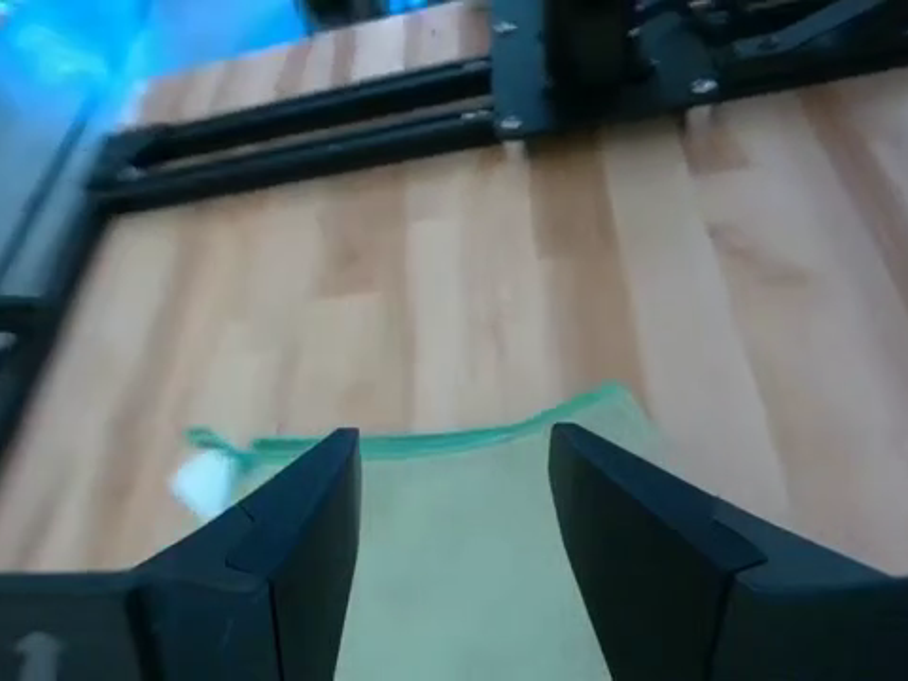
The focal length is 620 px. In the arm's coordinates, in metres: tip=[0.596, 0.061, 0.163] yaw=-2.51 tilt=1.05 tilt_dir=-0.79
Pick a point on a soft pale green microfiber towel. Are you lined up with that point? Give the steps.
Soft pale green microfiber towel: pixel (468, 606)
Spot straight below the gripper: (535, 657)
Error right in the picture ~ -0.024 m
Error up in the picture ~ 0.020 m
Picture right, in the arm's axes = (cos(yaw), sin(yaw)) = (cos(-2.51), sin(-2.51)) = (-0.807, -0.590)
Picture up, in the arm's axes = (-sin(yaw), cos(yaw)) = (0.590, -0.807)
Move = error right * picture right + error up * picture up = -0.024 * (-0.807, -0.590) + 0.020 * (0.590, -0.807) = (0.031, -0.002) m
Target = tip + move = (0.596, 0.061) + (0.031, -0.002) = (0.627, 0.059) m
Length of the move = sqrt(0.031**2 + (-0.002)**2) = 0.031 m
Lined up (within 0.02 m)? 0.031 >= 0.02, so no
